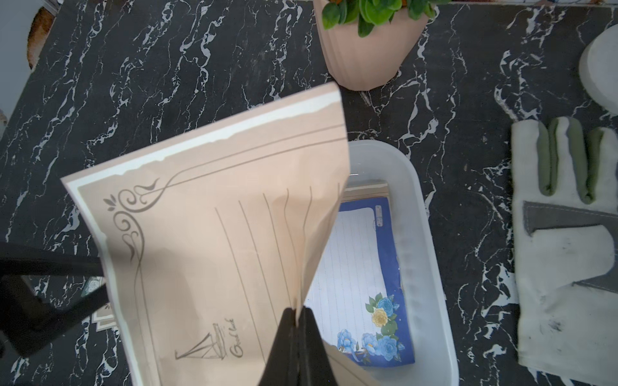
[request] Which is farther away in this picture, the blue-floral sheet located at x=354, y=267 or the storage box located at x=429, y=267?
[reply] The blue-floral sheet is farther.
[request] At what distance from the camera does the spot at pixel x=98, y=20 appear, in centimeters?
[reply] The camera is 43.1 cm from the spot at pixel x=98, y=20.
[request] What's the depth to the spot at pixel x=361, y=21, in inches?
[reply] About 7.1 in from the camera.
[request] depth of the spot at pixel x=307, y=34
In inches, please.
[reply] 13.5 in.
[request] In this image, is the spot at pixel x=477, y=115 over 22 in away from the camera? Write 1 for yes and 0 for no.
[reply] 0
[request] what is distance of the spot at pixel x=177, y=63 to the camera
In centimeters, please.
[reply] I'd estimate 37.5 cm.
